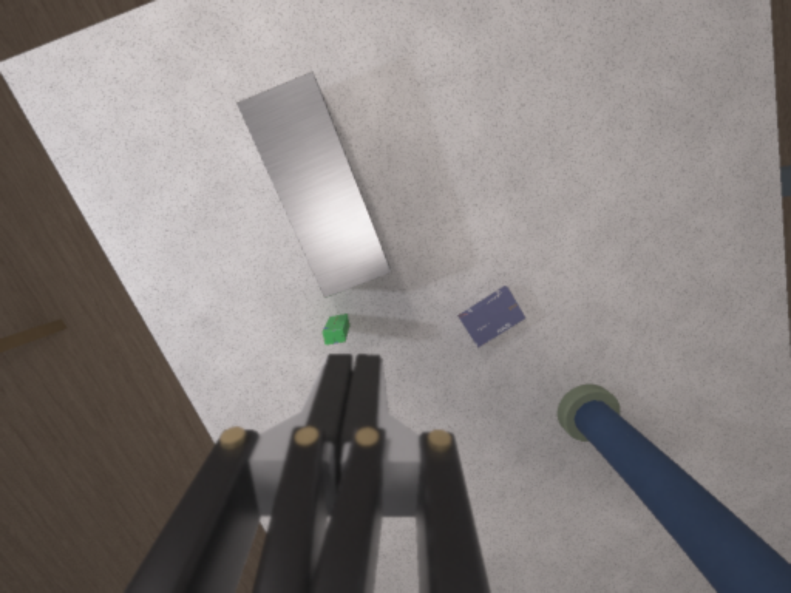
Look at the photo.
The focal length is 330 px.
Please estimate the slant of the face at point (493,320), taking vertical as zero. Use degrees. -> Approx. 90°
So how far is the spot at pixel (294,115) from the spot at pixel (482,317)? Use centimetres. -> Approx. 33.5 cm
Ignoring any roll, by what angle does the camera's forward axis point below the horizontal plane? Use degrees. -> Approx. 76°
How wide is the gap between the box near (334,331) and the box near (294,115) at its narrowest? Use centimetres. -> Approx. 3.9 cm
